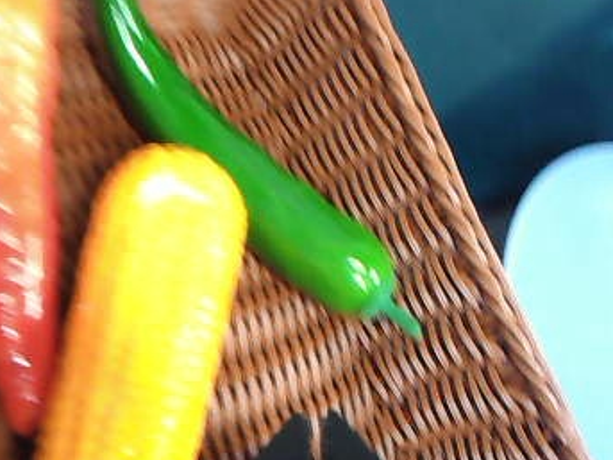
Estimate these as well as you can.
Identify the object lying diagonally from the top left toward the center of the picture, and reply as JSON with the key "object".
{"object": "green chili pepper"}

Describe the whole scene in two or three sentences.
A shiny green chili pepper, a yellow object that looks like a corn cob, and a partly visible red and orange item lie on a brown woven wicker surface. To the right is a dark teal background with part of a pale blue rounded object. A dark shape, probably part of the gripper, shows at the bottom edge.

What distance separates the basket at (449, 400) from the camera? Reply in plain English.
Estimated at 0.302 metres.

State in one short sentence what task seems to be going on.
The gripper seems to be picking up or placing vegetables in a wicker basket.

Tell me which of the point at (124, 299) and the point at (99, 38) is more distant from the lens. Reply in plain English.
The point at (99, 38) is deeper.

